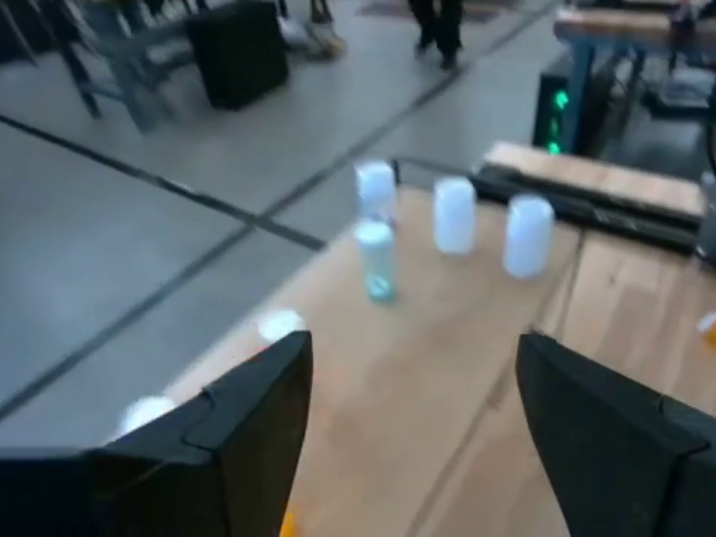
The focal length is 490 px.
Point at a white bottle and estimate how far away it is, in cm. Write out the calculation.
Location: (531, 218)
Endpoints: (523, 278), (534, 195)
Size in pixels = sqrt((534 - 523)**2 + (278 - 195)**2) = 84 px
True size ~ 7.0 cm
Distance = focal length * true size / size in pixels = 490 * 7.0 / 84 = 40.8 cm
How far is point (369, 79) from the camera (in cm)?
348.8
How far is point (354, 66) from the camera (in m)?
3.718
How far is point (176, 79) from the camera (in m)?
3.651
